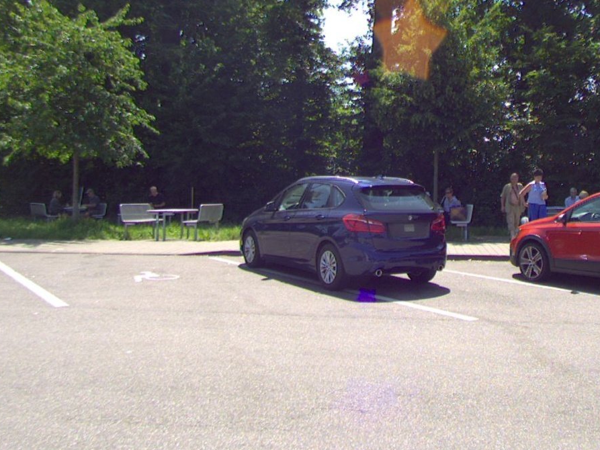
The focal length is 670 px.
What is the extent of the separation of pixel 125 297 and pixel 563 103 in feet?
67.5

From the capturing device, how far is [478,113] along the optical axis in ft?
56.4

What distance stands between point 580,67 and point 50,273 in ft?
73.7

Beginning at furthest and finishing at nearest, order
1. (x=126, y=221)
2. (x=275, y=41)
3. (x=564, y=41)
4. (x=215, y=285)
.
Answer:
(x=275, y=41), (x=564, y=41), (x=126, y=221), (x=215, y=285)

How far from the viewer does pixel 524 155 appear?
2400 cm

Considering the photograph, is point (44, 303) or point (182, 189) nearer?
point (44, 303)

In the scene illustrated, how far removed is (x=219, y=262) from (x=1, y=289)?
12.5ft

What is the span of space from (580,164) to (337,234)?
17.9 metres

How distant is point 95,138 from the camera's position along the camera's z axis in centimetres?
1857

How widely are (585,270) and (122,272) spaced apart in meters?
7.14

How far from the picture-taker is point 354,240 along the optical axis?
8868 millimetres

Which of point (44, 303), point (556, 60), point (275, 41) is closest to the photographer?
point (44, 303)

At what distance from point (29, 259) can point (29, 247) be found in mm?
2052

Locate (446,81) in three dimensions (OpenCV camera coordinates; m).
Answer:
(3.95, -3.70, 17.45)

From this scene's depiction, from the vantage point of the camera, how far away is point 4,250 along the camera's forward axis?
47.2 feet

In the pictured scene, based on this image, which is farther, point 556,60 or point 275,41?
point 556,60

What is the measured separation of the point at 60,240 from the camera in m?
16.4

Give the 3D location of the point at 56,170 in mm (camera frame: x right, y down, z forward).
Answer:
(-11550, -2576, 32908)

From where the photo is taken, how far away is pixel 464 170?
26.3 metres

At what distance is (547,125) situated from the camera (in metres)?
23.3

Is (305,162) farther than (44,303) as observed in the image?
Yes

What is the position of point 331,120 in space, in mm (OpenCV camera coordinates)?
(1320, -4094, 26877)

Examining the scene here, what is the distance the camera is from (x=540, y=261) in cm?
1004
